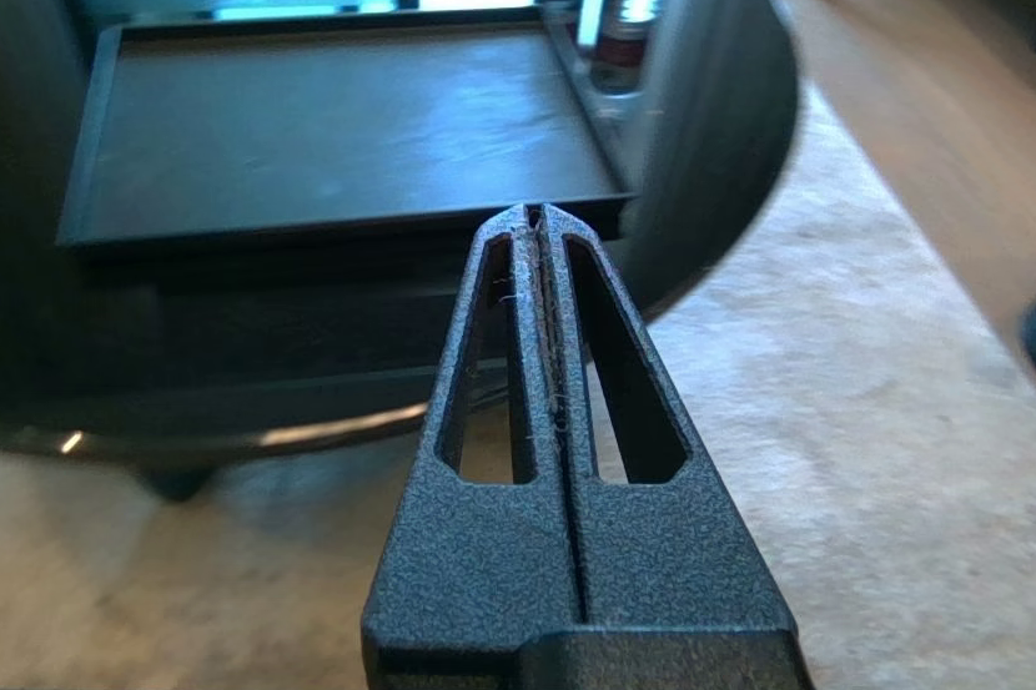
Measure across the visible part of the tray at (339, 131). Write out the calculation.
Real size ~ 34.3 cm
Edge pixels: (77, 142), (590, 121)
Size in the image = sqrt((590 - 77)**2 + (142 - 121)**2) = 513 px
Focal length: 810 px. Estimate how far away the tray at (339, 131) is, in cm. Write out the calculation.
Depth = focal length * real size / size in the image = 810 * 34.3 / 513 = 54.2 cm
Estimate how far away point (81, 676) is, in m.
0.724
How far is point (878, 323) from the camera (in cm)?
105.5
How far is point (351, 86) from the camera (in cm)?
58.4
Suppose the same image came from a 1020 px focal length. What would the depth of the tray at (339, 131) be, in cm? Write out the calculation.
Depth = focal length * real size / size in the image = 1020 * 34.3 / 513 = 68.2 cm
